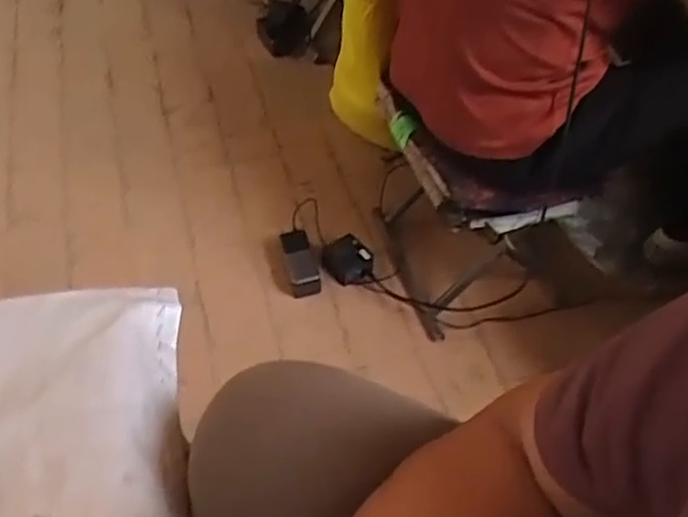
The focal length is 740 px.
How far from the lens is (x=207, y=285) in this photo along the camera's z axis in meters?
1.369

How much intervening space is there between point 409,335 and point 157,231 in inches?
19.14

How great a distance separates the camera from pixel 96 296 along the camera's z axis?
0.607 meters

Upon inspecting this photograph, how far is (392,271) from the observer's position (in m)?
1.362

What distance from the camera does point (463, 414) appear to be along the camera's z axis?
123.2 centimetres

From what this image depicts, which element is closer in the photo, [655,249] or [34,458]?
[34,458]

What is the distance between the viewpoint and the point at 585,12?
3.105 feet

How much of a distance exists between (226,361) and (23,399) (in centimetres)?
81.2

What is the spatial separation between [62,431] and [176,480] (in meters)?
0.086

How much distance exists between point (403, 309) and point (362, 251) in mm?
163

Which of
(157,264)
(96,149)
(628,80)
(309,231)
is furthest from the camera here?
(96,149)

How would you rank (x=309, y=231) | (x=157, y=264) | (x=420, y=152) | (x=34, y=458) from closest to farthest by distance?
(x=34, y=458), (x=420, y=152), (x=157, y=264), (x=309, y=231)

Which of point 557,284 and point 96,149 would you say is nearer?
point 557,284

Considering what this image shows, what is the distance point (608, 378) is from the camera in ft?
1.188

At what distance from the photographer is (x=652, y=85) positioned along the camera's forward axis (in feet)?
3.317

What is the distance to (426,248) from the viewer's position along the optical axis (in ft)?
4.510

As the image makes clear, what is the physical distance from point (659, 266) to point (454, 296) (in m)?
0.394

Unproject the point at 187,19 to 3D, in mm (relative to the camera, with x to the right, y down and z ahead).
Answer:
(-382, -581, 1795)

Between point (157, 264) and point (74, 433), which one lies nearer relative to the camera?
point (74, 433)

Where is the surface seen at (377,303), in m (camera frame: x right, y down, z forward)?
(0.060, 0.081, 1.333)

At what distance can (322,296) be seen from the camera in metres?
1.337

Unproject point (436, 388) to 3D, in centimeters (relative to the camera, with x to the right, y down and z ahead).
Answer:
(15.6, 21.9, 123.9)

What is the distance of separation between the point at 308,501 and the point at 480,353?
78.9cm
